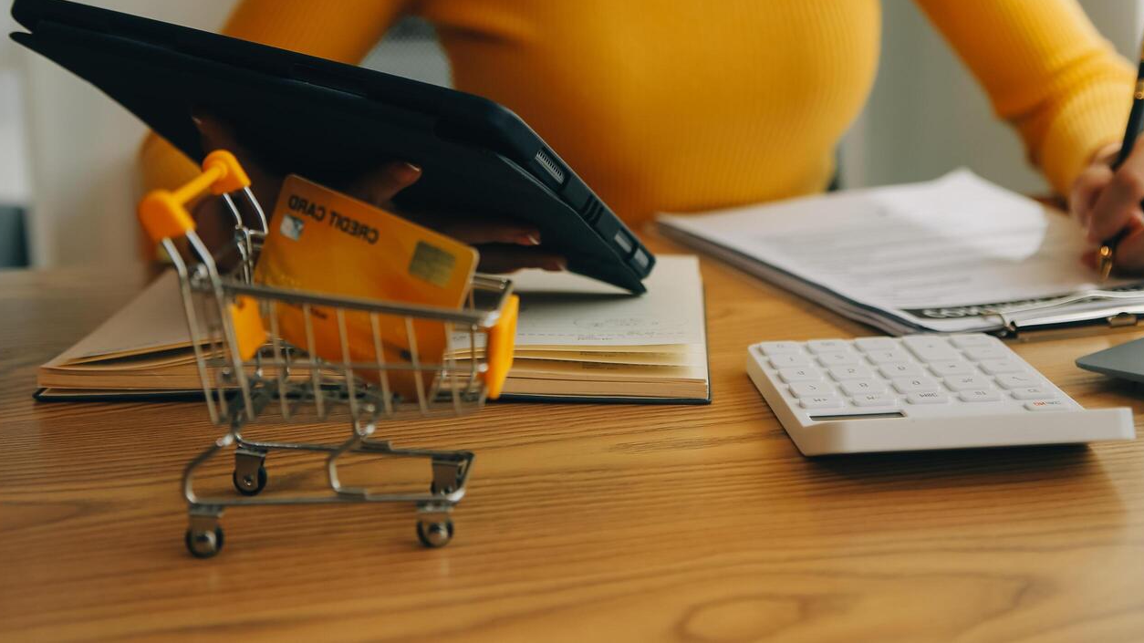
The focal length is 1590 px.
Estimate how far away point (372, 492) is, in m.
0.50
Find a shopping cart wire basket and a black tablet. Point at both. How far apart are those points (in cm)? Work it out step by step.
Shopping cart wire basket: at (312, 375), depth ≈ 46.0 cm
Black tablet: at (338, 122), depth ≈ 51.7 cm
Difference across the image ≈ 7.6 cm
Depth difference = 51.7 - 46.0 = 5.7 cm
Total distance = sqrt(difference across the image^2 + depth difference^2) = sqrt(7.6^2 + 5.7^2) = 9.5 cm
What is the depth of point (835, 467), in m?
0.51
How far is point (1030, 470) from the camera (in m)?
0.50
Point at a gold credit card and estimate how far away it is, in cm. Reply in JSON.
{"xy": [363, 272], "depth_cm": 47.3}
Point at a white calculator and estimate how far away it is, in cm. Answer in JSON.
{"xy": [918, 395], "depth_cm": 52.6}
